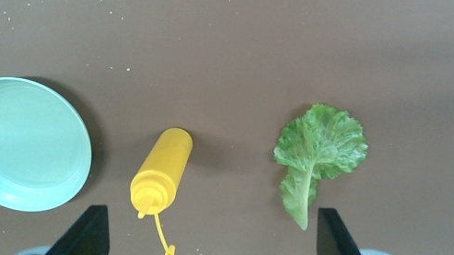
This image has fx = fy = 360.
From the camera's view, does putting your hand on the left side of the yellow squeeze bottle seen at (157, 180) and pushing move the yellow squeeze bottle seen at (157, 180) toward the lettuce leaf?
yes

If this shot were displayed mirrored, like a selfie preview, is the yellow squeeze bottle seen at (157, 180) on the right or left of the lettuce leaf?
right

